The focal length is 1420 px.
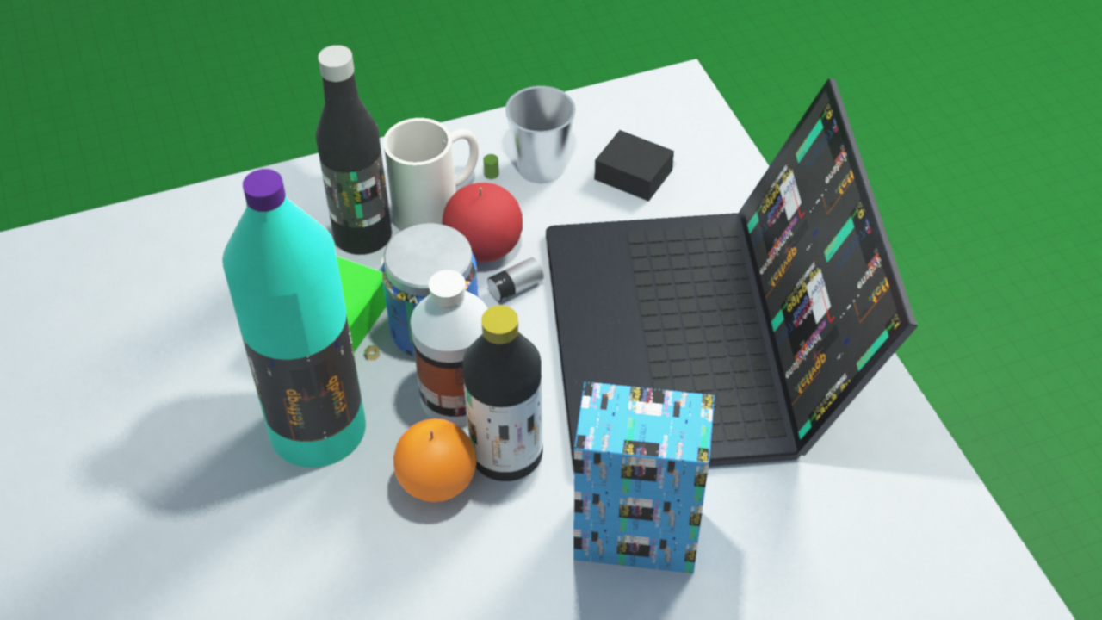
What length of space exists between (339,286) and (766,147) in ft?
5.885

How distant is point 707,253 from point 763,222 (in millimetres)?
63

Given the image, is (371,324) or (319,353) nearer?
(319,353)

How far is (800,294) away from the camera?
129.8 cm

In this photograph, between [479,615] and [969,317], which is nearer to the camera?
[479,615]

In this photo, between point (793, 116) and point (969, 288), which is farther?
point (793, 116)

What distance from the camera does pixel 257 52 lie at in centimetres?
300.5

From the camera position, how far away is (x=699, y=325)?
1.348m

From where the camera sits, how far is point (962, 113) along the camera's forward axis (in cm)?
286.5

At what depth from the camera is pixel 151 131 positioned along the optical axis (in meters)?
2.846

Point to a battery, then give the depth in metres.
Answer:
[515, 279], 1.374 metres

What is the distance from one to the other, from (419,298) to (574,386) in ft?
0.540

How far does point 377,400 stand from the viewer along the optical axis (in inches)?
51.53

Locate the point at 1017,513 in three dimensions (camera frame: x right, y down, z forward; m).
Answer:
(0.741, 0.324, 2.249)

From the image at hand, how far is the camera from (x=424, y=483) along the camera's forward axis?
1.194m

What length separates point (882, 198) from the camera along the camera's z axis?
2709mm

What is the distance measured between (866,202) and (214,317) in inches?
24.68

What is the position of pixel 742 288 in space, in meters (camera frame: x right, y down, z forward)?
(0.187, -0.021, 1.379)

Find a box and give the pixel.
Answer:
(640, 476)
